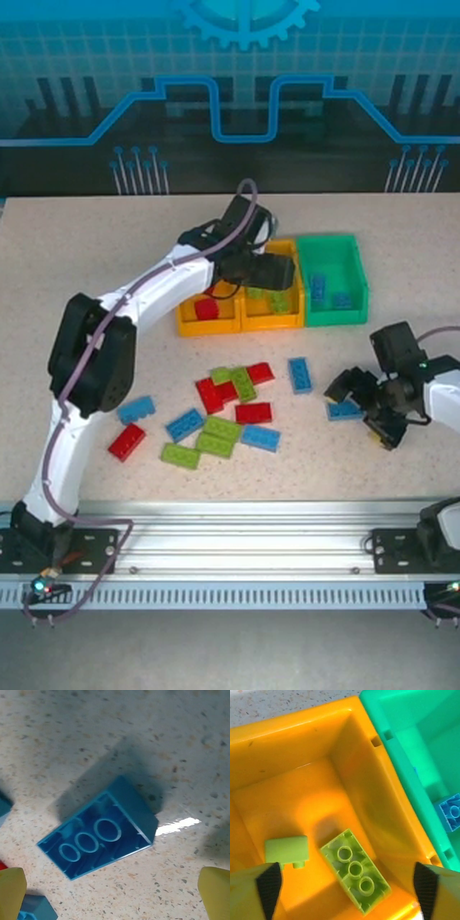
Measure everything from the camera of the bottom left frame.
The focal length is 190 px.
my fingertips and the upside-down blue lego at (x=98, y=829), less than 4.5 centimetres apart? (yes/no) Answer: Yes.
